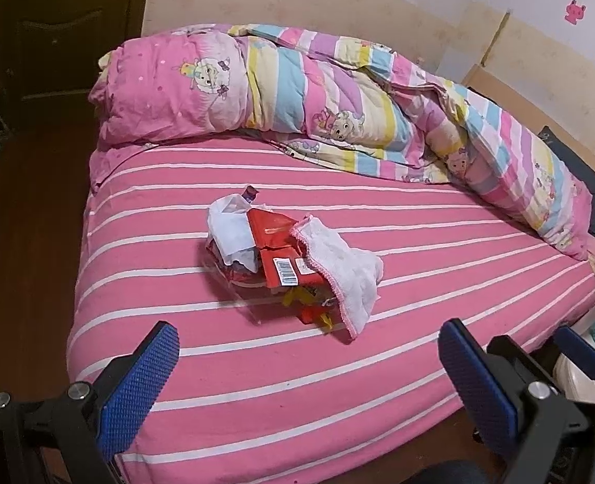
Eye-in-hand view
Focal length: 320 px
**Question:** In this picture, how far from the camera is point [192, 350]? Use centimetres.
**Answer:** I'd say 38.2 cm.

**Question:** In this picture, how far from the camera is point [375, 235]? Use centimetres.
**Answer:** I'd say 65.7 cm.

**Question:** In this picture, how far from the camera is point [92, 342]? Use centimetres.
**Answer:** I'd say 36.3 cm.

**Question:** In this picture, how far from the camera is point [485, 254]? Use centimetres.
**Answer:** I'd say 73.5 cm.

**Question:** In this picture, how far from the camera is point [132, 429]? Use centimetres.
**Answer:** I'd say 8.1 cm.

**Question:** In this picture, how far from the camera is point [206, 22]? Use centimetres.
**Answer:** I'd say 134.8 cm.

